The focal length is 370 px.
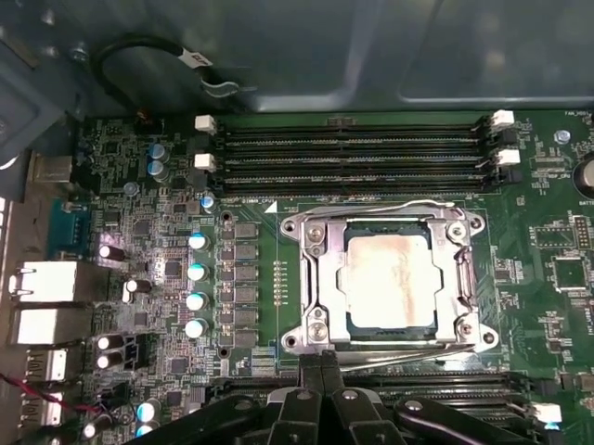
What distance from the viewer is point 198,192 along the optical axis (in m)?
0.18

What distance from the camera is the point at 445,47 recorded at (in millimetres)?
152

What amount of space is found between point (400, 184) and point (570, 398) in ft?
0.42

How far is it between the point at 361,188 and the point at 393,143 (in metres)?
0.03

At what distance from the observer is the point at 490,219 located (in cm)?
18.6

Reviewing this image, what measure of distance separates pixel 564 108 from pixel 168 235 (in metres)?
0.22

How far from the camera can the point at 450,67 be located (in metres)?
0.17

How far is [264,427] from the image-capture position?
0.10m

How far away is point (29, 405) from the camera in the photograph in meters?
0.15

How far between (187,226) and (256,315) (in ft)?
0.19

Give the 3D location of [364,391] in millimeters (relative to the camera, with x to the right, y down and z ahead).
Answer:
(23, 54, 121)

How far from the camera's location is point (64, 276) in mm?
152

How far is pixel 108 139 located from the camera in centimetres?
19.5

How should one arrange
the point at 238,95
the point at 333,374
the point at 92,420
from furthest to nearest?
the point at 238,95 > the point at 92,420 > the point at 333,374

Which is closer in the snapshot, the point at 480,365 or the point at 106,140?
the point at 480,365

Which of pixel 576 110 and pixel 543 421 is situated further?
pixel 576 110

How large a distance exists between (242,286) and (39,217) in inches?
3.86

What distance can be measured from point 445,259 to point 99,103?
18.6cm

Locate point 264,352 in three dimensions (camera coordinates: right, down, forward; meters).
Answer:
(-0.014, 0.060, 0.174)

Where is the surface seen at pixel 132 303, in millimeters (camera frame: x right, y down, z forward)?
(-79, 38, 179)

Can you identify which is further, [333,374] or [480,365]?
[480,365]

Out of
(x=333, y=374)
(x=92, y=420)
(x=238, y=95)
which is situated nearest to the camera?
(x=333, y=374)

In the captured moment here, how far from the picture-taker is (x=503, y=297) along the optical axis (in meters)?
0.18
